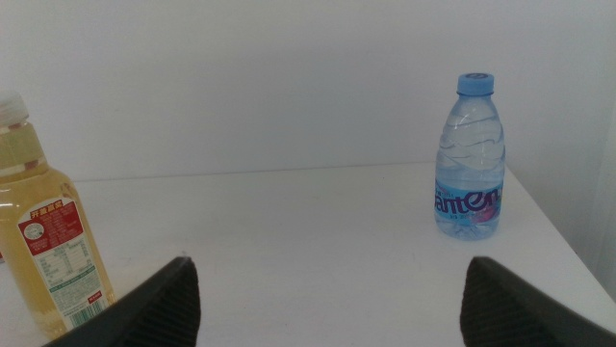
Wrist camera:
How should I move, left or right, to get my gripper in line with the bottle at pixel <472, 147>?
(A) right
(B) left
(A)
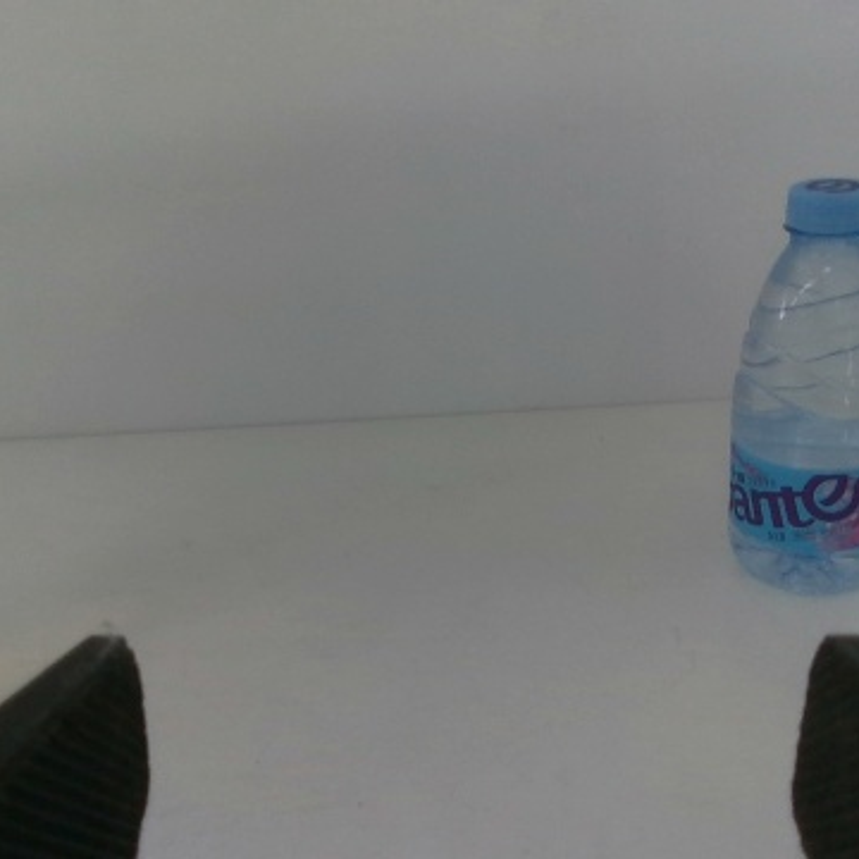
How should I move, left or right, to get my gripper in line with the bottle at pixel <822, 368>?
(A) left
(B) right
(B)
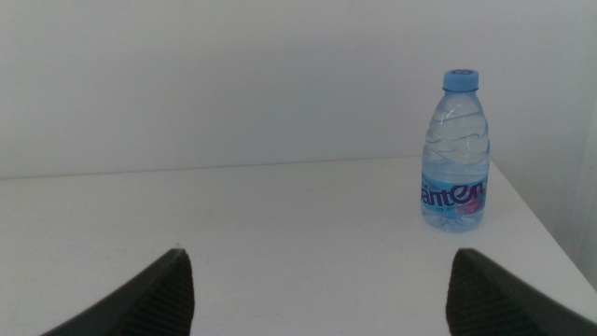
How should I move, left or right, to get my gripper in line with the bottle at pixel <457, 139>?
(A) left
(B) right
(B)
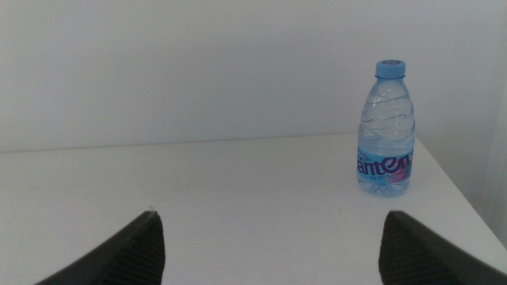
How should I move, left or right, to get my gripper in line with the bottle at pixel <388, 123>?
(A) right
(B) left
(A)
